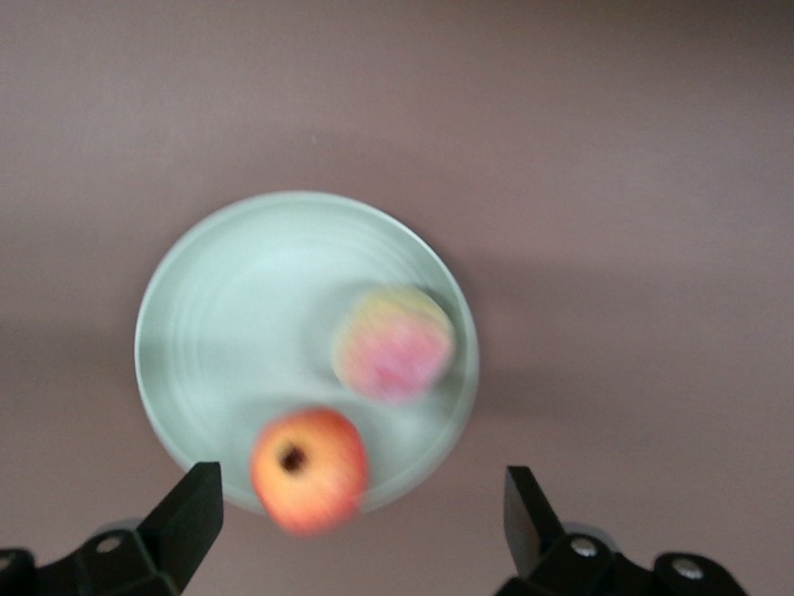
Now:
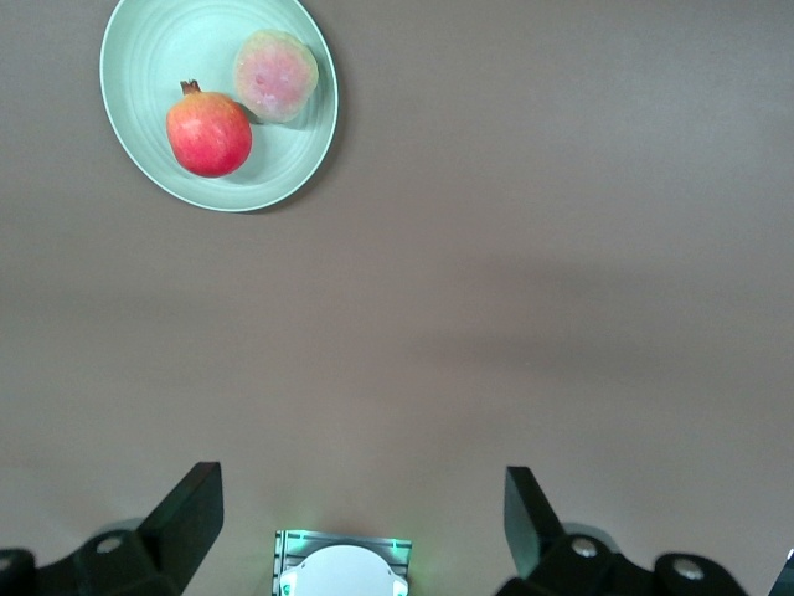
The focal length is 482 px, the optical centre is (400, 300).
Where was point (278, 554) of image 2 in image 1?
out of view
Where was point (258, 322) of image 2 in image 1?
out of view
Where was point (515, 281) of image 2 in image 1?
hidden
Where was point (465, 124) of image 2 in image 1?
[632, 375]
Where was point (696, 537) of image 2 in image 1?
out of view
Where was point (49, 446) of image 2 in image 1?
out of view
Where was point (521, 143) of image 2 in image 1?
[703, 395]
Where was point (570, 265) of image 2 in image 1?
[763, 541]
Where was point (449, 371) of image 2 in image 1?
out of view
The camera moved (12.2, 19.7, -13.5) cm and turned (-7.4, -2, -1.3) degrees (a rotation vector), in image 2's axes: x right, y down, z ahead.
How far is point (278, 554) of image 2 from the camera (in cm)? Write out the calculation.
Same point in image 1: out of view, so can't triangulate
Depth ≈ 67.7 cm
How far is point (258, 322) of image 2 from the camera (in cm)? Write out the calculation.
Same point in image 1: out of view, so can't triangulate
Depth ≈ 56.5 cm
